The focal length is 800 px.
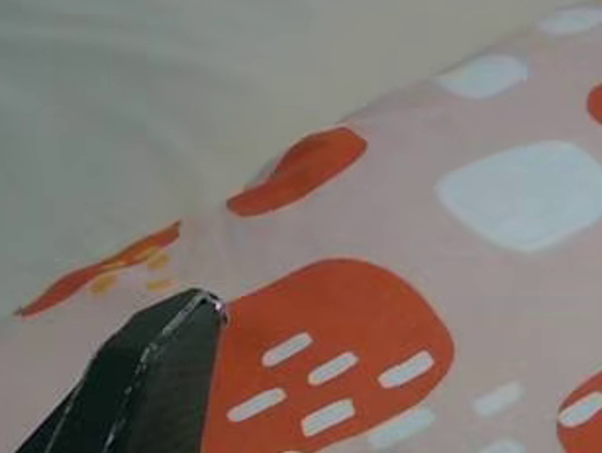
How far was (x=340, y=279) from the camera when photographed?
251 mm

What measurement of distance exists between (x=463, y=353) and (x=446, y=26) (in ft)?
1.296

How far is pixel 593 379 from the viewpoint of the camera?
0.215 metres

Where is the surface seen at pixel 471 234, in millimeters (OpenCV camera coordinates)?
(55, 3, 253)

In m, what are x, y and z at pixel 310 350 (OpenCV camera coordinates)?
(0.003, 0.036, 0.236)

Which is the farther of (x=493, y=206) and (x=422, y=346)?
(x=493, y=206)

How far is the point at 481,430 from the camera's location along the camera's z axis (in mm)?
210

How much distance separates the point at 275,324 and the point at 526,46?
0.174m

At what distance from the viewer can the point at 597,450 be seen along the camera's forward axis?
203 millimetres

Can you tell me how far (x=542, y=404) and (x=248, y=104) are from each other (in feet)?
1.164

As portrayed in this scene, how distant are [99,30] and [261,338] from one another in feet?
1.379

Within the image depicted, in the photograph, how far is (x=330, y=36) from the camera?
0.570 meters

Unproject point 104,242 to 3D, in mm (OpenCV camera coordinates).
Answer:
(-110, 9, 471)

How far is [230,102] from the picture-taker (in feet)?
1.742

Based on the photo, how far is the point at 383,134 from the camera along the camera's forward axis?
0.303 m

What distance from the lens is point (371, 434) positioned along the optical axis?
215 millimetres

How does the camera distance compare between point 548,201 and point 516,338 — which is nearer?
point 516,338

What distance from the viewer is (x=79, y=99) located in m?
0.554

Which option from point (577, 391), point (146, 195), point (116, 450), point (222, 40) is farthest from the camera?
point (222, 40)

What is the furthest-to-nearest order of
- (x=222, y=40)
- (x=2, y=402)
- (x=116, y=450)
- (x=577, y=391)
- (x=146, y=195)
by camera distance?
(x=222, y=40), (x=146, y=195), (x=2, y=402), (x=577, y=391), (x=116, y=450)

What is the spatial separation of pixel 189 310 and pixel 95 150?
439 millimetres

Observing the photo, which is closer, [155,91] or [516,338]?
[516,338]

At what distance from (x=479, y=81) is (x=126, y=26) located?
0.353 m
